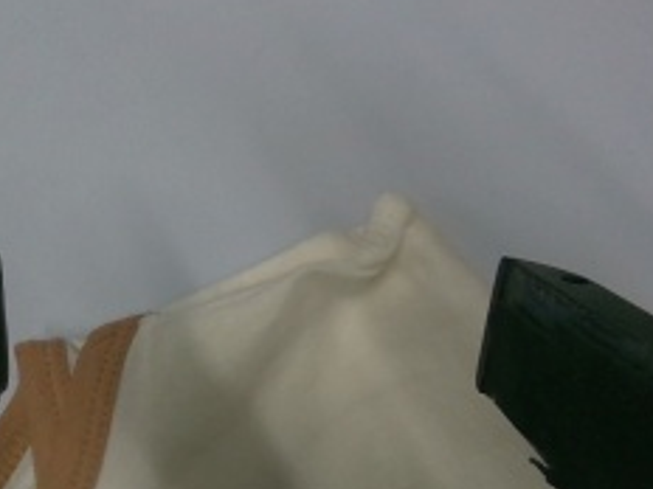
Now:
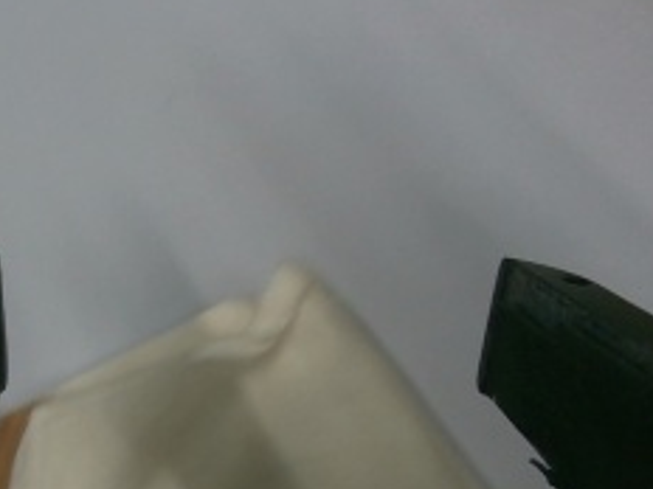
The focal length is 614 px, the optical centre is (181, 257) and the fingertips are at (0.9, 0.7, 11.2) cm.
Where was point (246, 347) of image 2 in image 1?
[352, 270]
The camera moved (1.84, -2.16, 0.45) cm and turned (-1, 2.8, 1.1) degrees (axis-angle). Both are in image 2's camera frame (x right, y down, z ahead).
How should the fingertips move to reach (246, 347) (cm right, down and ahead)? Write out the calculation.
Same point in image 1: (352, 270)
Lens distortion: small
Corrected for the turn = (352, 270) rotated by (1, -2.8, -1.1) degrees = (320, 256)
Parallax in y = 256 - 347 = -91 px
Pixels from centre = 256 - 257 = -1 px
Depth = (focal length * move down - pixels from centre * move ahead) / parallax = (614 * (-2.16) - (-1) * 0.45) / (-91) = (-1326.24 - (-0.45)) / (-91) = -1325.79 / (-91) = 14.6 cm
Right of the camera = (x - centre x) * depth / focal length = (246 - 181) * 14.6 / 614 = 1.5 cm
Down from the camera = (y - centre y) * depth / focal length = (347 - 257) * 14.6 / 614 = 2.1 cm
Offset = (right, down, depth) - fingertips = (1.5, 2.1, 14.6) - (0.9, 0.7, 11.2) = (0.6, 1.4, 3.4) cm
Between the fingers? no
